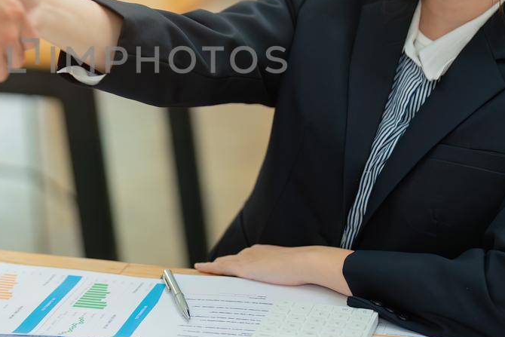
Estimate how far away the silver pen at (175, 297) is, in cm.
143.7
